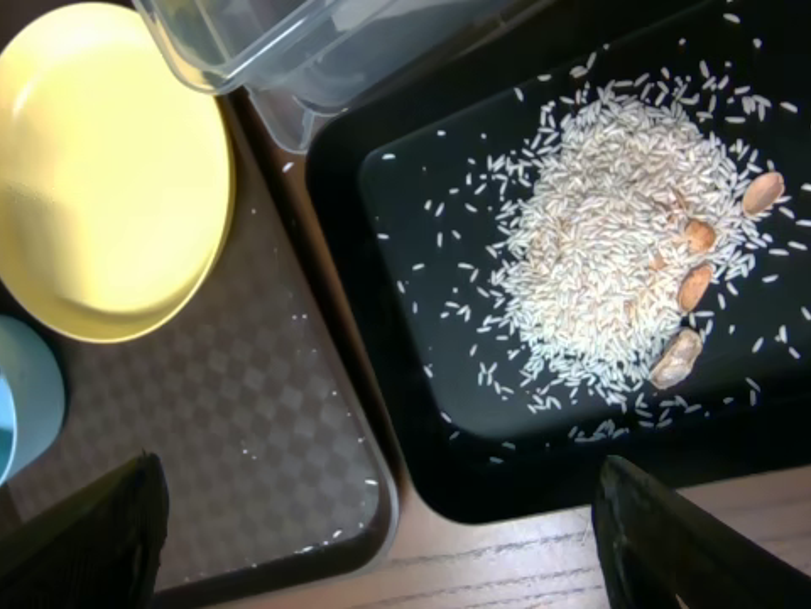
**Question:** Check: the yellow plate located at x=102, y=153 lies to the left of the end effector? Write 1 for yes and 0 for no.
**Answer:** 1

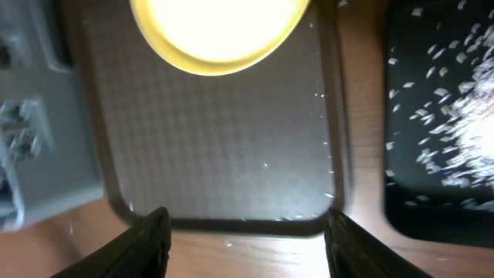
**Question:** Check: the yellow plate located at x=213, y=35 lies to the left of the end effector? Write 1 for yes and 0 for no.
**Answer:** 1

